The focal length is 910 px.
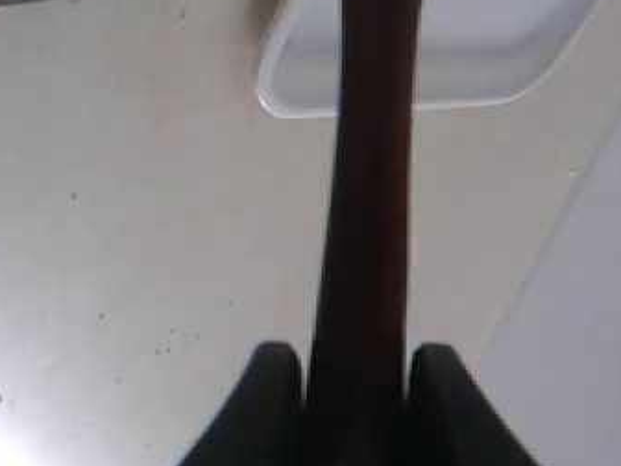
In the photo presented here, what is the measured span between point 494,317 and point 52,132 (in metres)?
0.523

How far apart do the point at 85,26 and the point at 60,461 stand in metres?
0.242

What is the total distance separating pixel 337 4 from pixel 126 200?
97 mm

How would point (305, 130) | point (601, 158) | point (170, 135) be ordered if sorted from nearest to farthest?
1. point (170, 135)
2. point (305, 130)
3. point (601, 158)

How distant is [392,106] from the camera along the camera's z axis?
102 mm

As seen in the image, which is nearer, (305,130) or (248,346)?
(305,130)

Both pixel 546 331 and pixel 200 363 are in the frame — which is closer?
pixel 200 363

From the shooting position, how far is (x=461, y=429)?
94 millimetres

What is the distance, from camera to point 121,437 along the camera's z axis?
44.5 centimetres

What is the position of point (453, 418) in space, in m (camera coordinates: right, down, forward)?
(0.015, 0.019, 0.096)

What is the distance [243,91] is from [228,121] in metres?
0.013

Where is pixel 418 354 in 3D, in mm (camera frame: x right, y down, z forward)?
(13, 15, 114)

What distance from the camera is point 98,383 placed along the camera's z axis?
0.391 metres

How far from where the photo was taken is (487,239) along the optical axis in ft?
1.908

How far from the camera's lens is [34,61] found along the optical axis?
0.241m

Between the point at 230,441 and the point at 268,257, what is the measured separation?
0.316 metres

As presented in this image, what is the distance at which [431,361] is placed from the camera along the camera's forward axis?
0.111 meters

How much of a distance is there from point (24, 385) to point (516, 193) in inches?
12.46

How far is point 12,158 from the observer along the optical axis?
26.2 centimetres

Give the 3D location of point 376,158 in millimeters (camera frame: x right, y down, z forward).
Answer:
(7, -8, 103)

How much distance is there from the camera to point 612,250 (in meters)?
0.611

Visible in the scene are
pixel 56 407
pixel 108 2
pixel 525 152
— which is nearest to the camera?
pixel 108 2

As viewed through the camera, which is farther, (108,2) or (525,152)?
(525,152)
